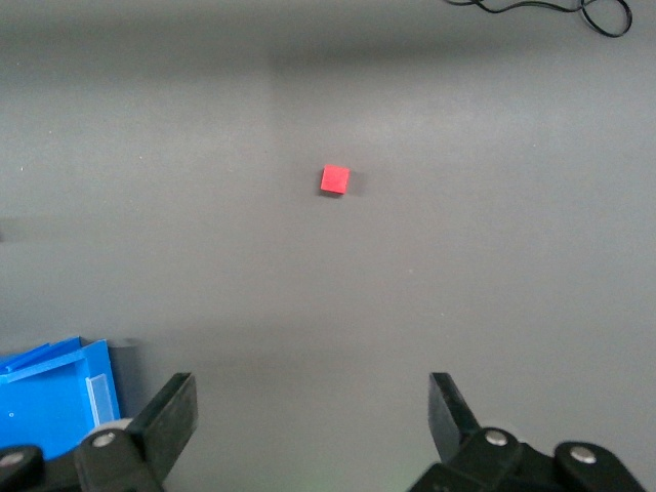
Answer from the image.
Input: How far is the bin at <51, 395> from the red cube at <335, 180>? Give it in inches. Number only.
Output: 23.8
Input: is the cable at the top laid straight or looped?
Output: looped at one end
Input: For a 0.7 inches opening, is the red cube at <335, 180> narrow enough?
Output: Nope
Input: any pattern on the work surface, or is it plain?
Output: plain grey, a few tiny specks
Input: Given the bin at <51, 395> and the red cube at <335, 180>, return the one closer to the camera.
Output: red cube
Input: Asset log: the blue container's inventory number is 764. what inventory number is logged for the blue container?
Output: The blue container's inventory number is 764.
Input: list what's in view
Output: red cube, blue bin, black cable, black gripper fingers, grey surface
